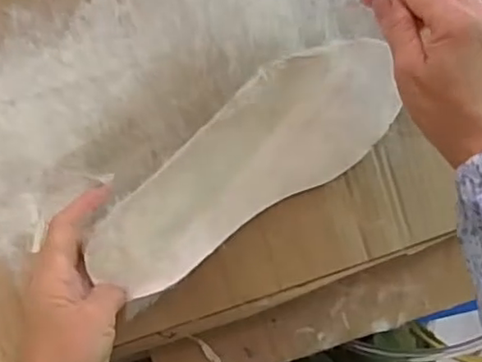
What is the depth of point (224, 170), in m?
0.436
